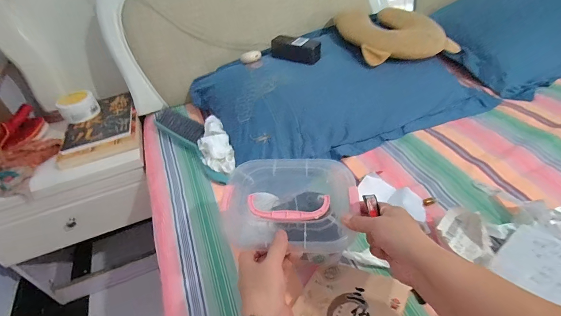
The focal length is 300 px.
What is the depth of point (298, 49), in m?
0.793
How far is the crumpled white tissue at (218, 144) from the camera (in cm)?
69.8
